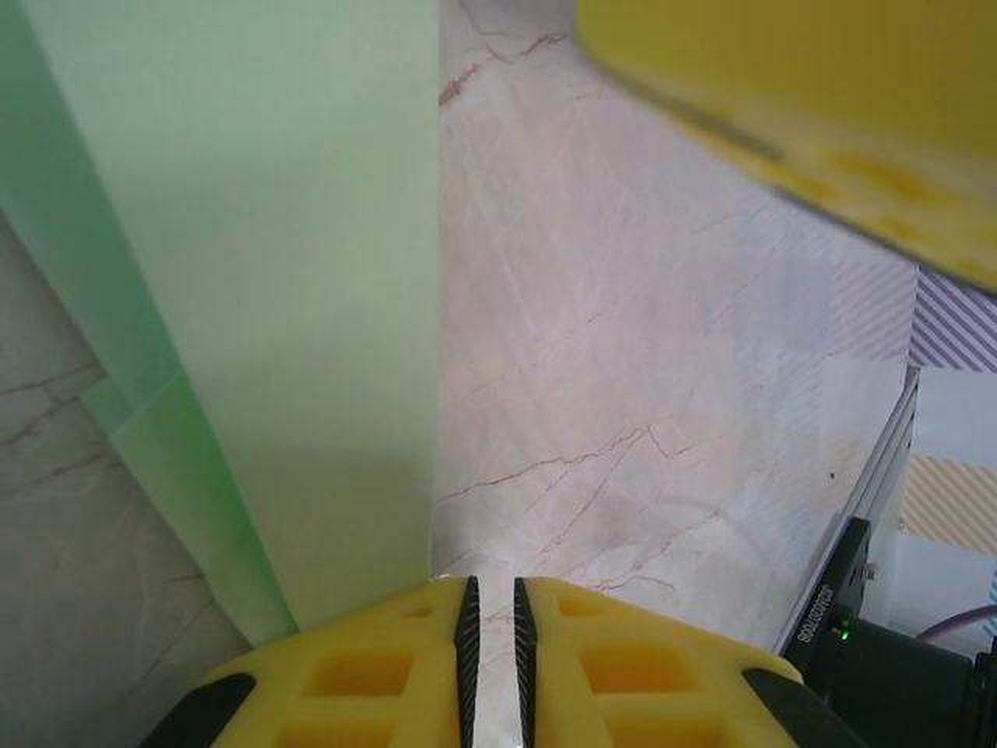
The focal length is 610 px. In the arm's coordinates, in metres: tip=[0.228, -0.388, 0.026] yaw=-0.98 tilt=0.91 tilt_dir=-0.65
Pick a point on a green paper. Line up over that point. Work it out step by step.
Green paper: pixel (257, 133)
Where the gripper would land: (454, 589)
Offset right in the picture ~ -0.030 m
Offset up in the picture ~ 0.065 m
Picture right, in the arm's axes = (cos(yaw), sin(yaw)) = (cos(-0.98), sin(-0.98)) = (0.557, -0.830)
Picture up, in the arm's axes = (-sin(yaw), cos(yaw)) = (0.830, 0.557)
Move = offset right * picture right + offset up * picture up = -0.030 * (0.557, -0.830) + 0.065 * (0.830, 0.557) = (0.037, 0.061) m
New position = tip + move = (0.228, -0.388) + (0.037, 0.061) = (0.265, -0.327) m
Length of the move = sqrt(0.037**2 + 0.061**2) = 0.071 m
Lined up before moving (within 0.02 m)? 0.071 >= 0.02, so no
